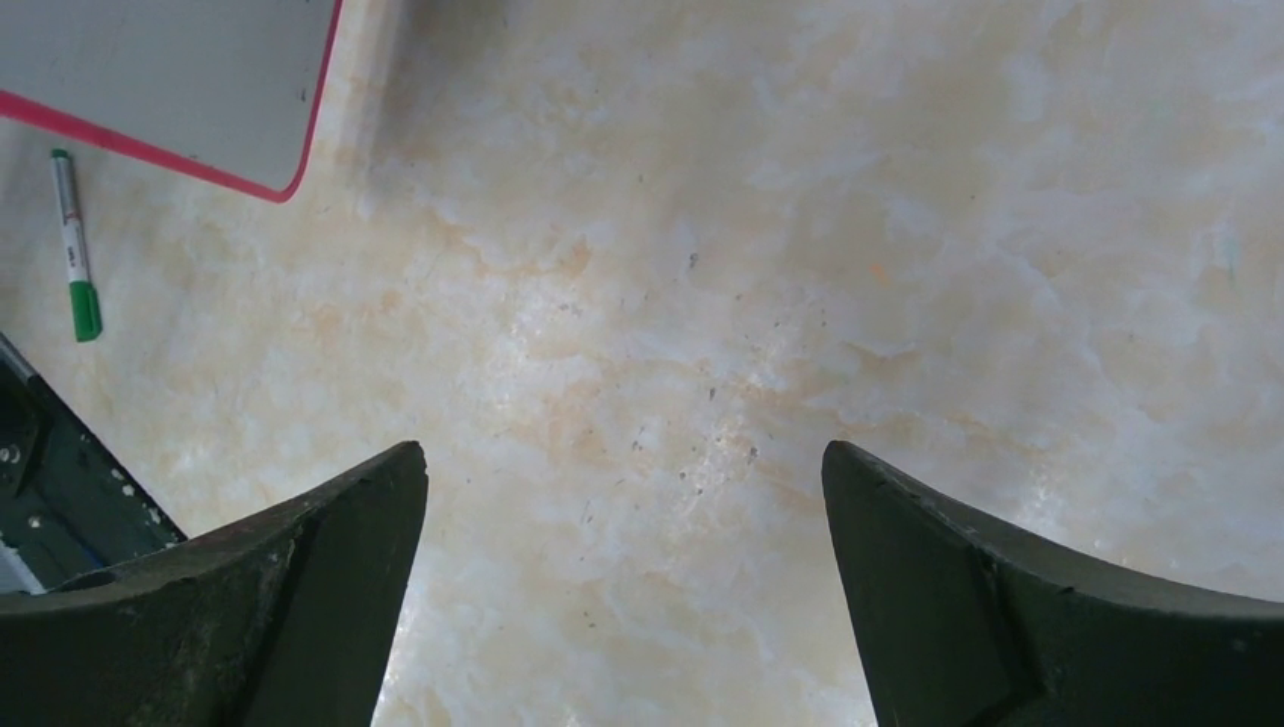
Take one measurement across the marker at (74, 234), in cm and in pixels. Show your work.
Physical size: about 14.0 cm
Endpoints: (63, 151), (90, 340)
Size in the image = sqrt((90 - 63)^2 + (340 - 151)^2) = 191 px
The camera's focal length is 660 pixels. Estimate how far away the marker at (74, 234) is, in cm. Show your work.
Distance from the camera = focal length * physical size / size in the image = 660 * 14.0 / 191 = 48.4 cm
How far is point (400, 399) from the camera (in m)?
0.341
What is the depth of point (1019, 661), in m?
0.072
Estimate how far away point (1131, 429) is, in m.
0.215
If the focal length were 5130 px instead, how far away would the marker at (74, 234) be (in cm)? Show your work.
Distance from the camera = focal length * physical size / size in the image = 5130 * 14.0 / 191 = 376.0 cm
